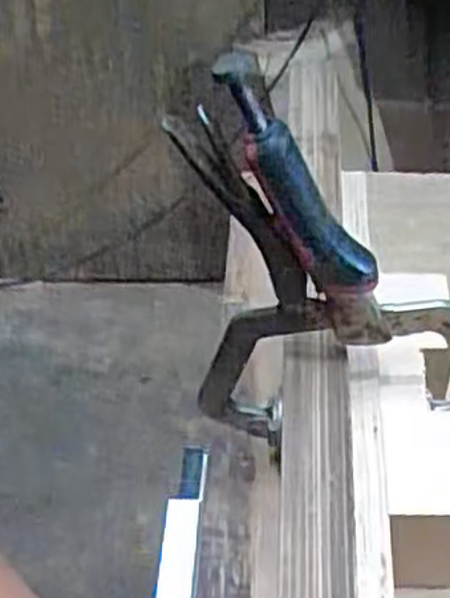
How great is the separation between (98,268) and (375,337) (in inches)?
61.10

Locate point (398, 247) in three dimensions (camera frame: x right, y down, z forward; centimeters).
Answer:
(13.7, -4.0, 66.4)

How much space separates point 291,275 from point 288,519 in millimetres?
120

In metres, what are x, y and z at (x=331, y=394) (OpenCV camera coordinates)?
(0.056, 0.050, 0.439)

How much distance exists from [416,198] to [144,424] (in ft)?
3.488

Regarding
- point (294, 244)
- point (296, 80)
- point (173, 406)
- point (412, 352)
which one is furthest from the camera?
point (173, 406)

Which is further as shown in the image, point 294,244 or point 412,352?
point 412,352

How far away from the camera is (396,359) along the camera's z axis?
1.567ft

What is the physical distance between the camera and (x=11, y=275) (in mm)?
1989

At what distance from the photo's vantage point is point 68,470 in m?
1.640

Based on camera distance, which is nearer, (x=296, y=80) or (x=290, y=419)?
(x=290, y=419)

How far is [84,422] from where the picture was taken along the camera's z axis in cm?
169.7

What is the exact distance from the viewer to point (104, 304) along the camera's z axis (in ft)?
5.852

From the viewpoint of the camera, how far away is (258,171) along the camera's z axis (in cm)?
37.3

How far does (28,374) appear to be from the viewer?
1.784 m

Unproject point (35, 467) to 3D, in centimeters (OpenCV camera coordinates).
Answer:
(-36.7, 32.9, 165.7)

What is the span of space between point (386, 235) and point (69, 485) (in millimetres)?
1113

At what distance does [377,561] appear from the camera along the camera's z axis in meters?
0.386

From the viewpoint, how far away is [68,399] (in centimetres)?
173.2

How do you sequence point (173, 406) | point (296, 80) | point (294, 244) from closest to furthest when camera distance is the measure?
point (294, 244) → point (296, 80) → point (173, 406)

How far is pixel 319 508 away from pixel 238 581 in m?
0.117

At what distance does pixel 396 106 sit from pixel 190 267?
0.549 meters
